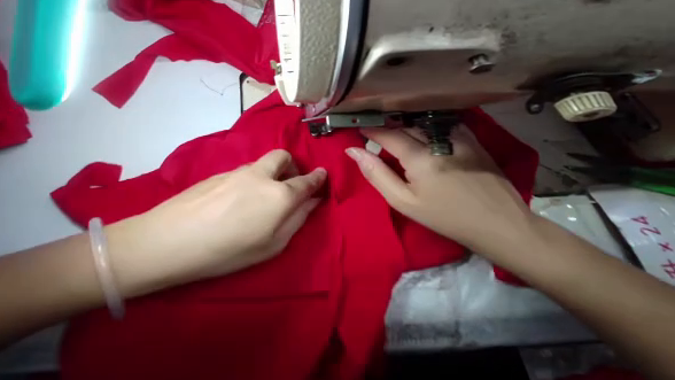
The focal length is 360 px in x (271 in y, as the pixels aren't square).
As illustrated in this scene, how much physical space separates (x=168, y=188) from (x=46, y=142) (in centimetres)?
13.9

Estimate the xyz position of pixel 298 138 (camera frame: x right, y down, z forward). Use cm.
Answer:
(-3.4, -5.8, 31.1)

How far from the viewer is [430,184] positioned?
0.248 m

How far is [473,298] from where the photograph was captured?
0.304 meters

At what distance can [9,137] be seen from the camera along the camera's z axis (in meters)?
0.256

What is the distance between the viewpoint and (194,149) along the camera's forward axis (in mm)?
286

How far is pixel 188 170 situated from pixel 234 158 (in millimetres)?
39

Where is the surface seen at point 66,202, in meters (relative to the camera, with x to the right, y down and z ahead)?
(-0.206, 0.017, 0.254)

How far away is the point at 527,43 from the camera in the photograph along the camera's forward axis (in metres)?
0.111

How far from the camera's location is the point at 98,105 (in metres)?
0.293

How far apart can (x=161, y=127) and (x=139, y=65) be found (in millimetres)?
99

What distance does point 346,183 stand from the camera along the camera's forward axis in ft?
0.976

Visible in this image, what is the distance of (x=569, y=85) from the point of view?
13.3 cm

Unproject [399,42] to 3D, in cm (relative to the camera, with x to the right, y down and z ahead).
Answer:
(1.9, -5.6, 10.0)

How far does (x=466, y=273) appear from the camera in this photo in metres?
0.307
